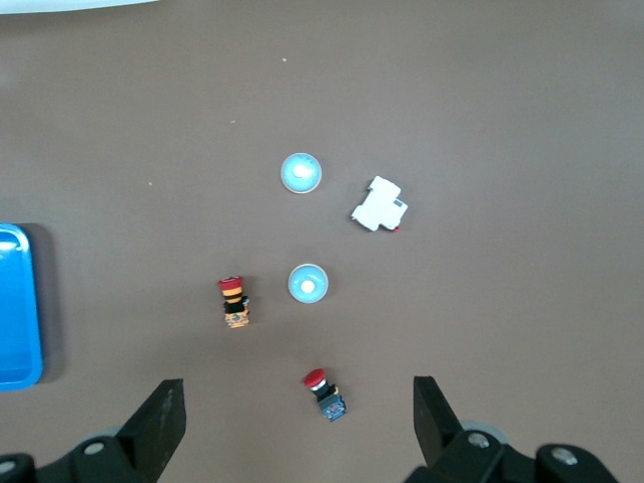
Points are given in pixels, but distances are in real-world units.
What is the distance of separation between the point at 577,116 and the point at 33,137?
88.0 centimetres

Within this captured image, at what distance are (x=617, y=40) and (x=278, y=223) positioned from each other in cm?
62.1

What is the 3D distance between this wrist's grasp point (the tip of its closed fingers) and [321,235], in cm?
47.8

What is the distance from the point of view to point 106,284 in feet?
2.082

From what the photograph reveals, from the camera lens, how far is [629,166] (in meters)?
0.635

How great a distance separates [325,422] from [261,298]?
23.6 centimetres

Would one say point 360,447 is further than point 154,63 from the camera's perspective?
Yes

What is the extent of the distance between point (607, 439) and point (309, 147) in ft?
2.322

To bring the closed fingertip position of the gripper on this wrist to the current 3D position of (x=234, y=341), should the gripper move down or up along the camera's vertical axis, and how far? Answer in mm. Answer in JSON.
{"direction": "down", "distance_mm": 103}

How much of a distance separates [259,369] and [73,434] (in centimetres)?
33.2

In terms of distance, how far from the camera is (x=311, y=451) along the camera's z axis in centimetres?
65.7

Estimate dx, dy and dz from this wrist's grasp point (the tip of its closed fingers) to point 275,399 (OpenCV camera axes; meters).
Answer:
(-0.071, 0.203, 0.487)

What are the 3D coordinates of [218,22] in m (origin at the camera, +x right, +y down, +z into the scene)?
(-0.168, -0.351, 0.615)

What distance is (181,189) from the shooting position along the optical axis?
629 millimetres

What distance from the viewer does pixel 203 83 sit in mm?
620

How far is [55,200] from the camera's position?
2.051 ft

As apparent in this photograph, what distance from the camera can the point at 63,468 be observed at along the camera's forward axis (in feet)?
0.327

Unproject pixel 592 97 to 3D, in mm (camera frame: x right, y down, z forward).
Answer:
(436, -238, 628)

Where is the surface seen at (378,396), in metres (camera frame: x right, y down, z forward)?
(0.092, 0.259, 0.652)

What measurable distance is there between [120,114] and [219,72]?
17.3cm

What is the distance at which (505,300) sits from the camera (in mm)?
645

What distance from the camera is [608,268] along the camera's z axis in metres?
0.644

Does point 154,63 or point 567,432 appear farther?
point 567,432

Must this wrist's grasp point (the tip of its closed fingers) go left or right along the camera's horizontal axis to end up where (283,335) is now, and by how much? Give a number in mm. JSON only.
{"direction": "left", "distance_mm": 57}
